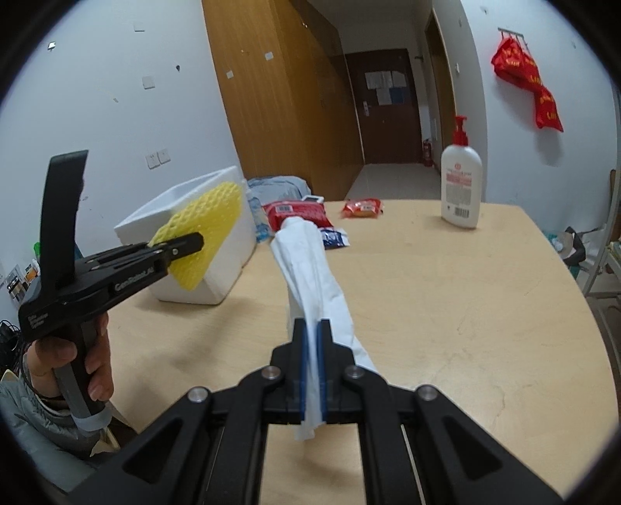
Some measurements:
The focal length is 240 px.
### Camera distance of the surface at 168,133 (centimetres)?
about 112.4 centimetres

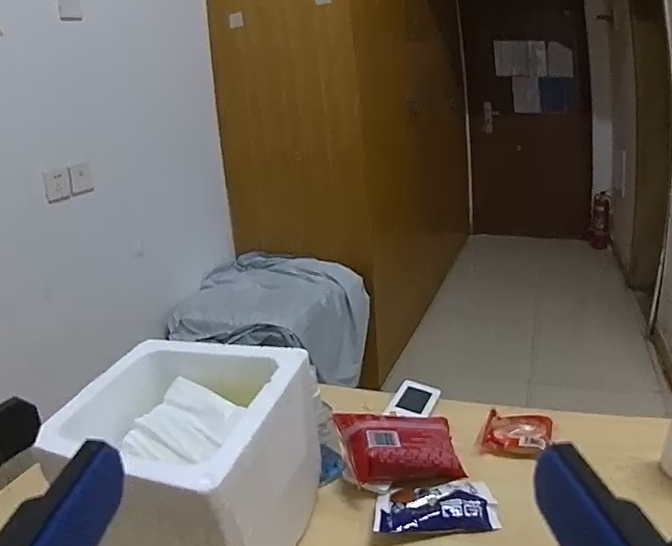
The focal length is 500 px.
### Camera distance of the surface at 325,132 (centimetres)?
about 172.9 centimetres

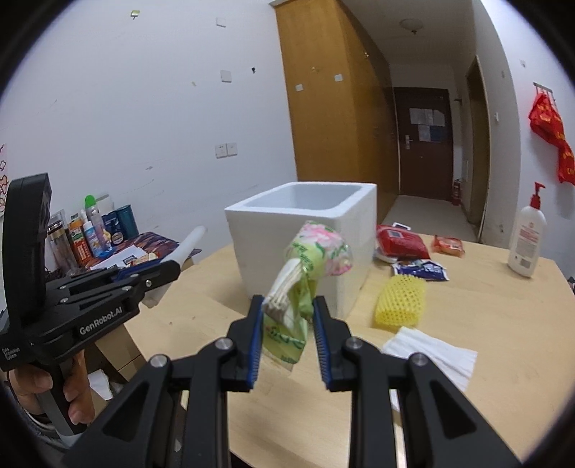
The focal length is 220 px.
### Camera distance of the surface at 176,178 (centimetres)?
about 103.6 centimetres

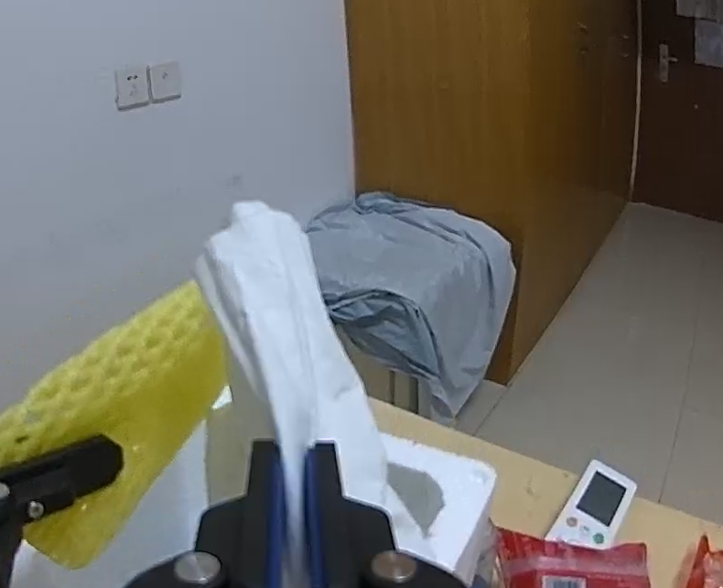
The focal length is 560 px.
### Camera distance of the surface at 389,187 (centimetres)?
about 180.6 centimetres

